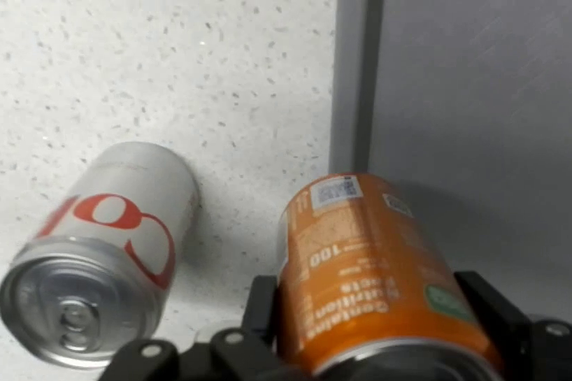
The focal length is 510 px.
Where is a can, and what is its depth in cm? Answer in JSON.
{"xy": [87, 280], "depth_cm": 17.4}
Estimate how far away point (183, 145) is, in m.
0.255
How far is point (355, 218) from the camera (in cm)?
15.9
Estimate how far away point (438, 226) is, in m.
0.271
